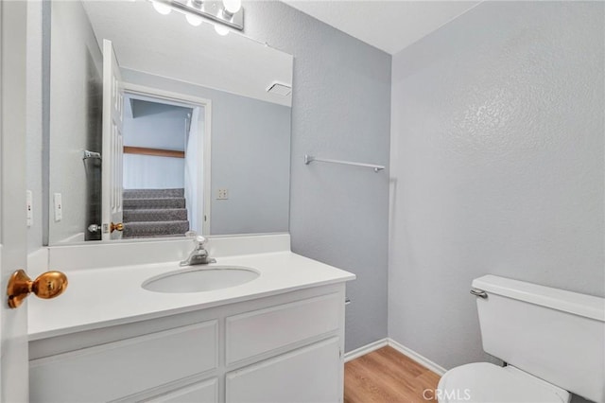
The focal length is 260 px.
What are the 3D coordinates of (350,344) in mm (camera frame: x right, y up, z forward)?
(329, -988, 1810)

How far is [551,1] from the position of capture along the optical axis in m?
1.22

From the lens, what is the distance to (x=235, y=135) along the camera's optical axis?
4.65 ft

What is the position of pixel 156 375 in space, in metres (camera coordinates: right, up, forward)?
(-0.41, -0.49, 0.73)

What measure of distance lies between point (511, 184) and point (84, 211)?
2.02 m

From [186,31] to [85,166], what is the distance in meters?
0.77

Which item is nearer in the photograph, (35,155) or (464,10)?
(35,155)

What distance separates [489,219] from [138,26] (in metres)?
1.98

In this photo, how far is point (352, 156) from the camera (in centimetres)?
182

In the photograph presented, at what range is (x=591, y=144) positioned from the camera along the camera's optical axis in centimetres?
111

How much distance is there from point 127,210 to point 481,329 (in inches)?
69.7

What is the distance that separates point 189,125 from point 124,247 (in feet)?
2.09

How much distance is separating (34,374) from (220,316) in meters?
0.43

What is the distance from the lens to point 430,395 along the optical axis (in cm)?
148

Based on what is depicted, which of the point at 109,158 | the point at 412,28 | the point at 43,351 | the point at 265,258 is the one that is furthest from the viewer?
the point at 412,28

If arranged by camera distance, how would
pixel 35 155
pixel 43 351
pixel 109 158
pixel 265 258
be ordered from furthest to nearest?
pixel 265 258, pixel 109 158, pixel 35 155, pixel 43 351

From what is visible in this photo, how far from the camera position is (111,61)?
1.10 metres

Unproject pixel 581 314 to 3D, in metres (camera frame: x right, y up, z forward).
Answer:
(1.05, -0.42, 0.98)

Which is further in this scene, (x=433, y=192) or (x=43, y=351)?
(x=433, y=192)

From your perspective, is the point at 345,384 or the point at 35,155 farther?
the point at 345,384

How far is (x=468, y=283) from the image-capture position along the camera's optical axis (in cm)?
152

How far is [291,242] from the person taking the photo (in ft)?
5.17

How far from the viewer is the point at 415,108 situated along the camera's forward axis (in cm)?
184
